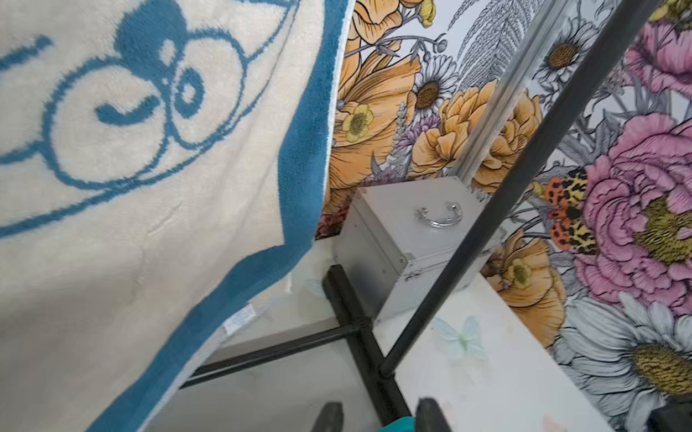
| farther of pixel x=661, y=373 and pixel x=173, y=190 | Pixel x=661, y=373. |
| depth to pixel x=558, y=0 | 626 mm. |
| pixel x=553, y=215 depth estimate | 714 mm. |
